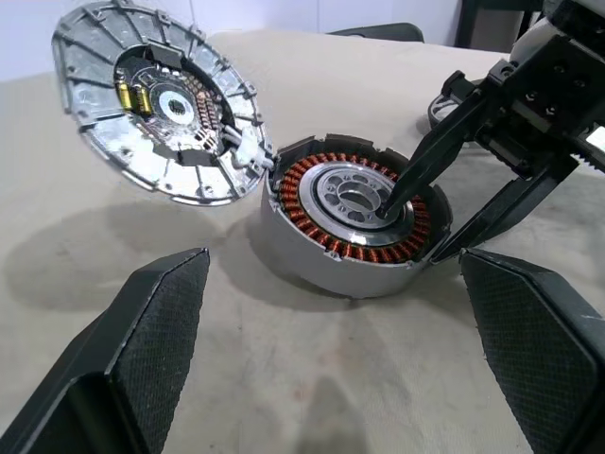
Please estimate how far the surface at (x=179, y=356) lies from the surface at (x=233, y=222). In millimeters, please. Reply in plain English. Looks like 150 millimeters.
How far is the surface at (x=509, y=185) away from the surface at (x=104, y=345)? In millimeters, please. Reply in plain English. I'd say 166 millimeters.
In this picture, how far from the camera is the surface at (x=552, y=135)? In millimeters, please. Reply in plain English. 159 millimeters from the camera.
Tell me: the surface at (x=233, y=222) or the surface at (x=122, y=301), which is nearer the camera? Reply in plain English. The surface at (x=122, y=301).
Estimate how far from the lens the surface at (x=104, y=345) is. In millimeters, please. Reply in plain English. The depth is 59 millimeters.
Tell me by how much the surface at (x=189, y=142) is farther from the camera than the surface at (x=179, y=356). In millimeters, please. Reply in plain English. 60 millimeters farther.
